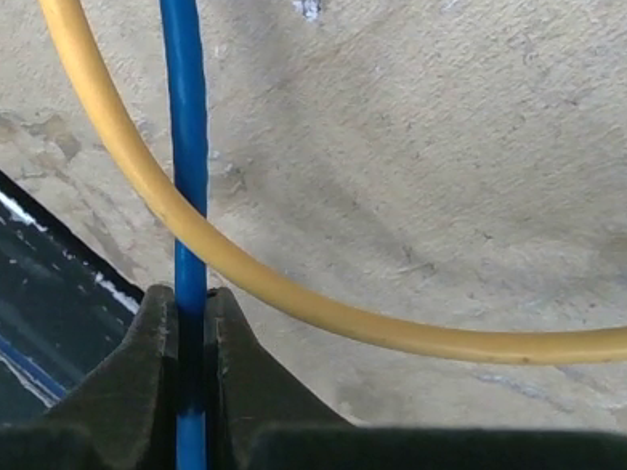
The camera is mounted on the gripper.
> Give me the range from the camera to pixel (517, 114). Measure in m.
0.131 meters.
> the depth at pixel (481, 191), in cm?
14.2 centimeters.
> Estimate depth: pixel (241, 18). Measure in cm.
13.5 centimeters.
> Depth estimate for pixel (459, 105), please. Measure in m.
0.133 meters.
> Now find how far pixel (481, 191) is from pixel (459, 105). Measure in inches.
0.7 inches.
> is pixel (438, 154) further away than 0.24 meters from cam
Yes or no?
No.
